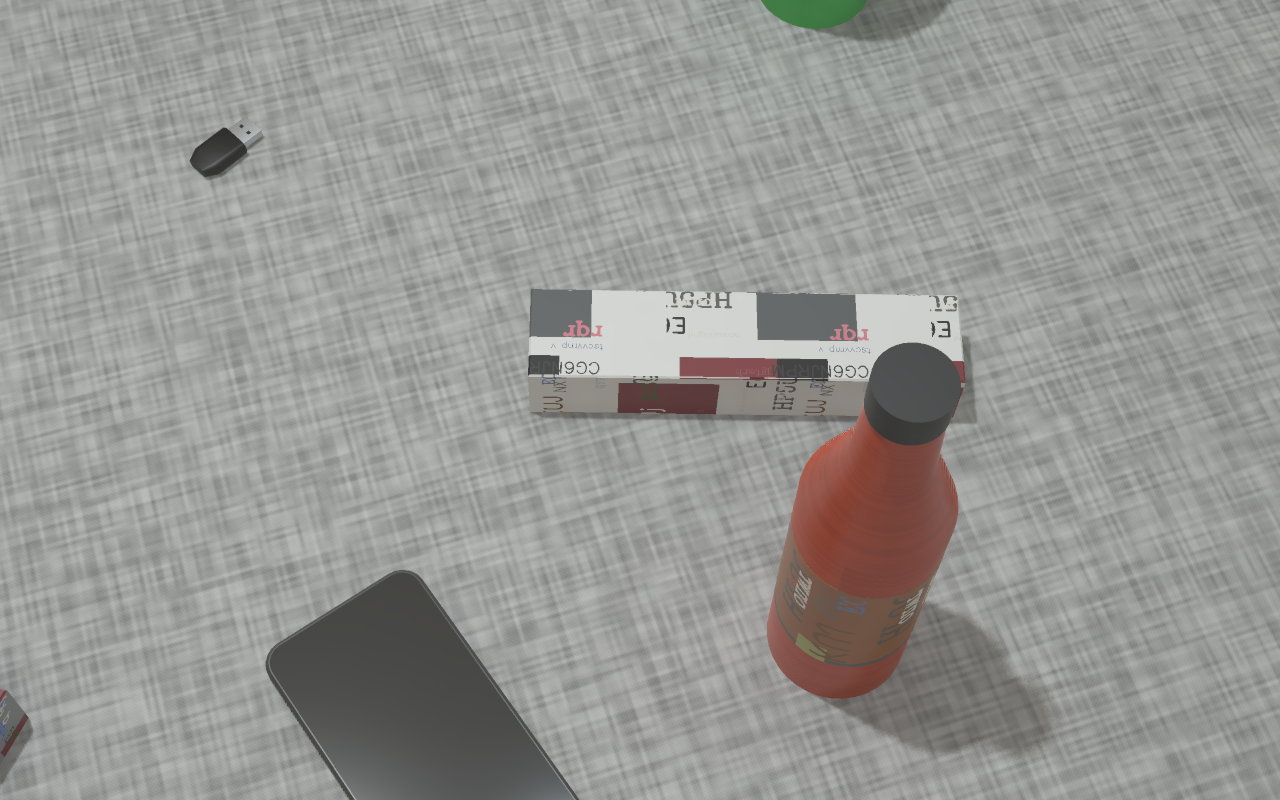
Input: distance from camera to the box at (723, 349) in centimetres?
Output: 87.1
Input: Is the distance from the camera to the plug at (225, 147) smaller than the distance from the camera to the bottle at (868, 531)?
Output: no
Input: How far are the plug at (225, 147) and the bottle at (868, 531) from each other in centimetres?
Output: 41.3
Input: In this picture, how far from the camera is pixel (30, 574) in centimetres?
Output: 85.1
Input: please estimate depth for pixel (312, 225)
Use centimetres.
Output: 93.7
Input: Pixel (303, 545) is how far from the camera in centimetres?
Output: 86.0
